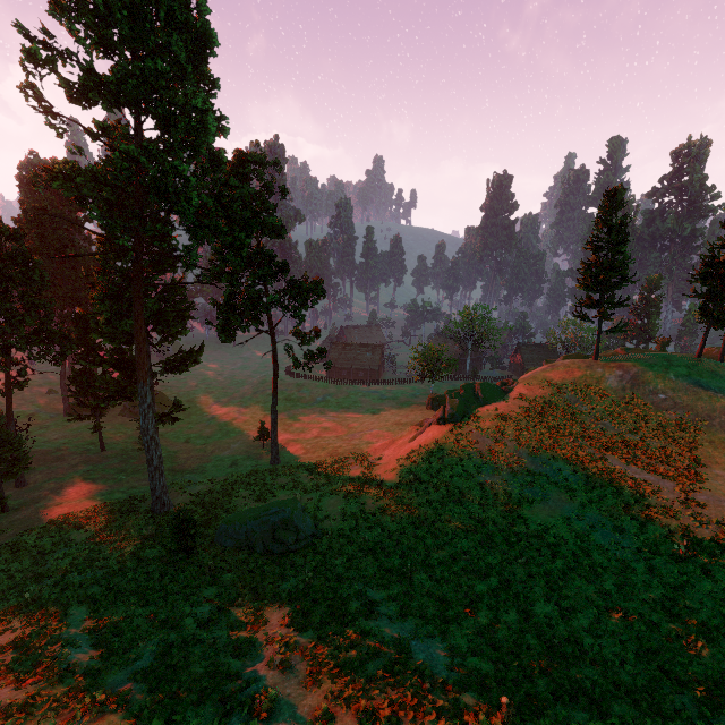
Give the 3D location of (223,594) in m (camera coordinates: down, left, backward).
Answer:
(11.66, 6.99, -18.25)

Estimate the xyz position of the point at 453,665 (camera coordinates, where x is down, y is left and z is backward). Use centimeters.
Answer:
(1081, -325, -1293)

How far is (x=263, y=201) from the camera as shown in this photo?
108 ft

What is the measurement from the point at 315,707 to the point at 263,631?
15.8ft

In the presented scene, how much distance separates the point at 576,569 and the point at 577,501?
5075 mm

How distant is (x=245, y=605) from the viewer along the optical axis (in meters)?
17.4

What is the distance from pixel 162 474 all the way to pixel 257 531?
11089mm

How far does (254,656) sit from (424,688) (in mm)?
6308

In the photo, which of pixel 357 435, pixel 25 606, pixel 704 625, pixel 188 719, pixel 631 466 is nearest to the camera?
pixel 188 719

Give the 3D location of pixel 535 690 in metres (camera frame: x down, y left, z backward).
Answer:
(10.64, -5.61, -11.77)

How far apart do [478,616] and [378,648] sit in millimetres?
4801

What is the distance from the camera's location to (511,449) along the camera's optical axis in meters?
26.7

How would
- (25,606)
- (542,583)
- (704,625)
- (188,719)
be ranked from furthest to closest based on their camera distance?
(25,606)
(542,583)
(704,625)
(188,719)

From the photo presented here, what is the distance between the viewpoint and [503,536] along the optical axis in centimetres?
2034

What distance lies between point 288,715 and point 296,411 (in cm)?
4919

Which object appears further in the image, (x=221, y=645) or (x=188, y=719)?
(x=221, y=645)

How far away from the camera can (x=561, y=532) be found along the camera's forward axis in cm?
1955

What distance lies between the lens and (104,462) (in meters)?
39.9

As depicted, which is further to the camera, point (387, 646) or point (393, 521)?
point (393, 521)

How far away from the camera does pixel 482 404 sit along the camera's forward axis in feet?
111

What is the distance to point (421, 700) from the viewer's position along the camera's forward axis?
10.9 metres

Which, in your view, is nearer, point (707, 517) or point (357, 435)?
point (707, 517)

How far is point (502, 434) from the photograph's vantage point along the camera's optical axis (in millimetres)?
28062
